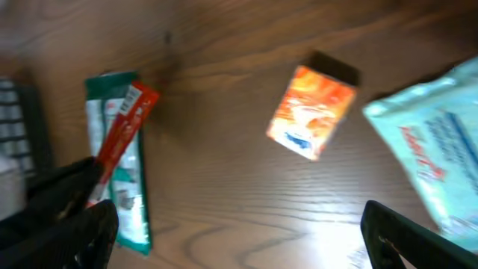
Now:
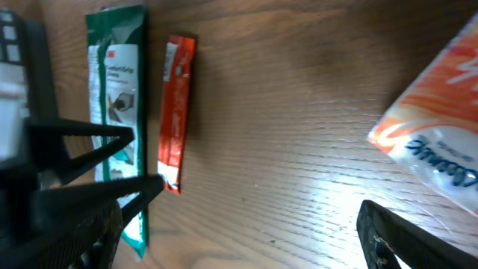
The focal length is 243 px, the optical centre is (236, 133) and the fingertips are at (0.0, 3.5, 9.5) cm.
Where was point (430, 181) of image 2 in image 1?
[294, 148]
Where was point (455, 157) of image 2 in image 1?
[298, 136]
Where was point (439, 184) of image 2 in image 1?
[297, 148]
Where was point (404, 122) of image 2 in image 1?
[278, 124]
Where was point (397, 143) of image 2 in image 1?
[278, 134]
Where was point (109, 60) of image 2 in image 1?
[109, 110]
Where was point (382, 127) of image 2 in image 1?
[270, 128]
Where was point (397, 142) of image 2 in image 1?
[278, 134]
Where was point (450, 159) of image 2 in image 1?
[297, 137]
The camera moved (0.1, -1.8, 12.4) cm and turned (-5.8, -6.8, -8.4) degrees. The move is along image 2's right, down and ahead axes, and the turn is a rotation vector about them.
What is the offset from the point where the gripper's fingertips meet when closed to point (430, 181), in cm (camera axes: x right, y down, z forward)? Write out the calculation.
Match in image 1: (294, 148)
Lens distortion: small
Without the rotation = (294, 148) rotated by (5.8, 6.8, 8.4) degrees = (324, 134)
Disparity in x = 324 − 430 = -106 px
Pixels from centre = 324 − 236 = 88 px
Depth = (focal length × move right − pixels from centre × move ahead) ÷ disparity = (243 × 0.1 − 88 × 12.4) ÷ (-106) = (24.3 − 1091.2) ÷ (-106) = -1066.9 ÷ (-106) = 10.1 cm
Right of the camera = (x − centre x) × depth ÷ focal length = (430 − 236) × 10.1 ÷ 243 = 8.1 cm
Down from the camera = (y − centre y) × depth ÷ focal length = (181 − 133) × 10.1 ÷ 243 = 2.0 cm
From the fingertips = (right, down, depth) − fingertips = (8.1, 2.0, 10.1) − (0.0, 3.5, 9.5) = (8.1, -1.5, 0.6) cm
Between the fingers? no
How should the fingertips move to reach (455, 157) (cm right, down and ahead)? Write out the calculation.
Match in image 1: (298, 136)
Lens distortion: small
Without the rotation = (298, 136) rotated by (5.8, 6.8, 8.4) degrees = (331, 123)
Disparity in x = 331 − 455 = -124 px
Pixels from centre = 331 − 236 = 95 px
Depth = (focal length × move right − pixels from centre × move ahead) ÷ disparity = (243 × 0.1 − 95 × 12.4) ÷ (-124) = (24.3 − 1178) ÷ (-124) = -1153.7 ÷ (-124) = 9.3 cm
Right of the camera = (x − centre x) × depth ÷ focal length = (455 − 236) × 9.3 ÷ 243 = 8.4 cm
Down from the camera = (y − centre y) × depth ÷ focal length = (157 − 133) × 9.3 ÷ 243 = 0.9 cm
From the fingertips = (right, down, depth) − fingertips = (8.4, 0.9, 9.3) − (0.0, 3.5, 9.5) = (8.4, -2.6, -0.2) cm
Between the fingers? no
